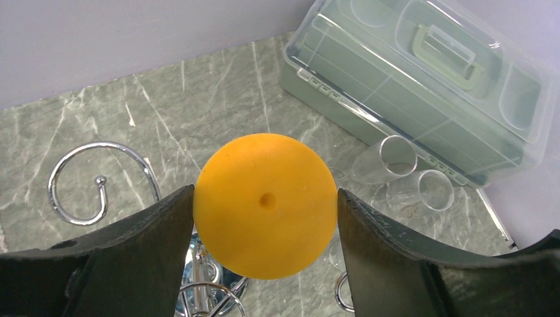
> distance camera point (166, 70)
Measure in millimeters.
About 537mm.
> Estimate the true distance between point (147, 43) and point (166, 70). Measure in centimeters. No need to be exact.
About 7cm.
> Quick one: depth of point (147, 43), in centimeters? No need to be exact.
About 48cm.
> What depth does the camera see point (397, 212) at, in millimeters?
About 569mm.
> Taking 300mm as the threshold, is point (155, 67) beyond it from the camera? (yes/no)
Yes.
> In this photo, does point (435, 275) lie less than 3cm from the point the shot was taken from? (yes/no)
No.
